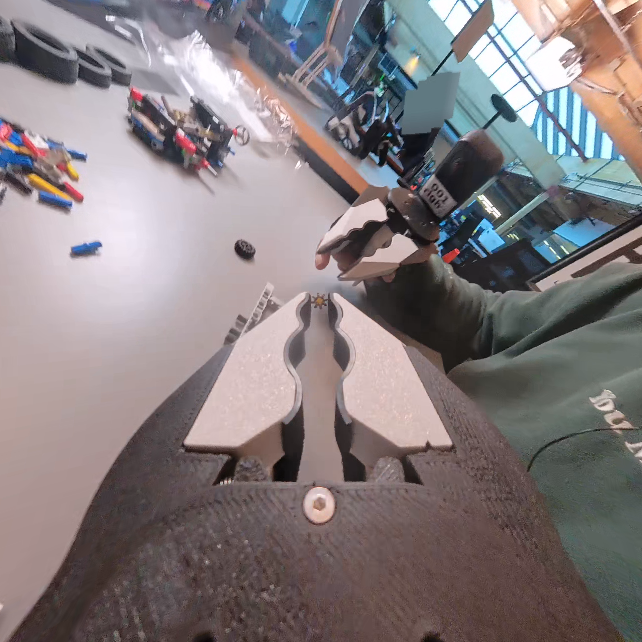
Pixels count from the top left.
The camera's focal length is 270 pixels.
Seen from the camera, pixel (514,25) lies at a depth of 168.2in.
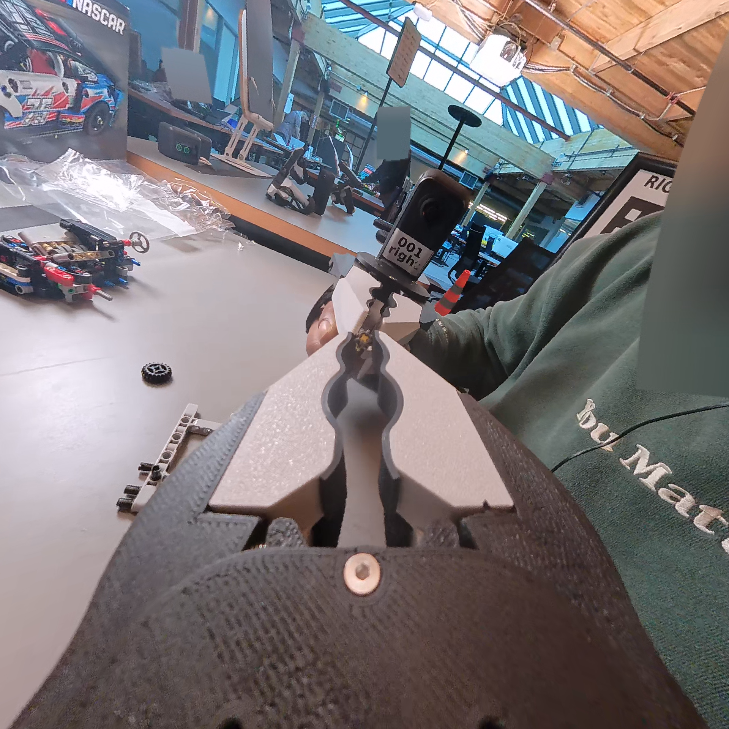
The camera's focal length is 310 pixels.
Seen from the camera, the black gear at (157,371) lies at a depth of 10.0in.
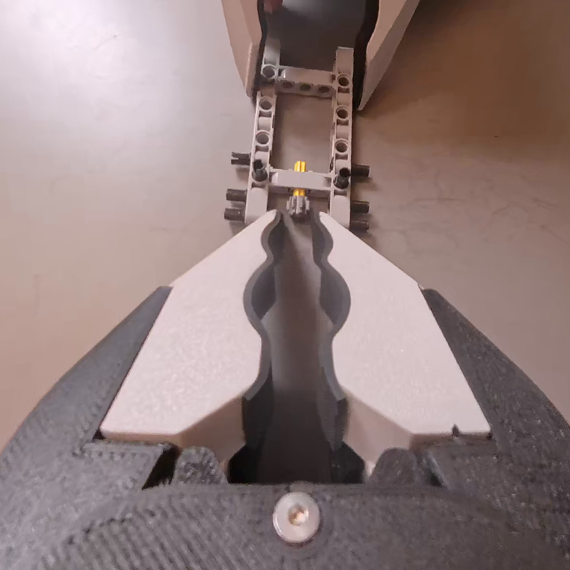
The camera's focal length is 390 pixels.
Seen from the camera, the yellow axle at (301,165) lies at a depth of 6.0in.
